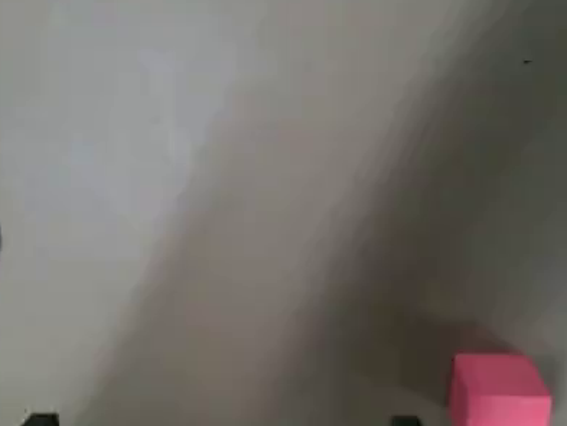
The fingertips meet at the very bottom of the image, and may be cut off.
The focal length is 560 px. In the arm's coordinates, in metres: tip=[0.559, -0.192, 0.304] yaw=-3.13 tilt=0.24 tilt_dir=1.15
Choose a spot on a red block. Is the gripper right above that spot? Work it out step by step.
Red block: at (501, 400)
Where the gripper would land: (293, 177)
Offset right in the image ≈ 0.164 m
Offset up in the image ≈ -0.158 m
Image right, in the arm's axes = (cos(yaw), sin(yaw)) = (cos(-3.13), sin(-3.13)) = (-1.000, -0.012)
Image up, in the arm's axes = (-sin(yaw), cos(yaw)) = (0.012, -1.000)
Move = offset right * image right + offset up * image up = 0.164 * (-1.000, -0.012) + (-0.158) * (0.012, -1.000) = (-0.166, 0.156) m
Goal = tip + move = (0.559, -0.192) + (-0.166, 0.156) = (0.393, -0.036) m
Length of the move = sqrt((-0.166)^2 + 0.156^2) = 0.228 m
Lined up (within 0.02 m)? 0.228 >= 0.02, so no
